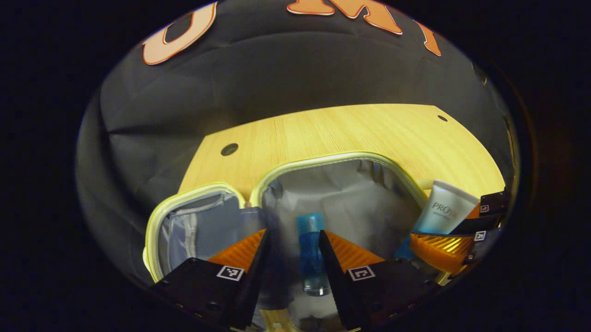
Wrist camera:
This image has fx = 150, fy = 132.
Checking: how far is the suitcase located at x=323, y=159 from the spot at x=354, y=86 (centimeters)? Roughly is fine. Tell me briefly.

Looks like 37 cm.

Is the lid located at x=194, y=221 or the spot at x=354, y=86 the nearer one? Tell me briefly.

The lid located at x=194, y=221, I think.

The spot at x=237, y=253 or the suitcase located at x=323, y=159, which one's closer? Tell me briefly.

I'd say the spot at x=237, y=253.

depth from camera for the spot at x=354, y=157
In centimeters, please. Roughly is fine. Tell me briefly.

21 cm, roughly.

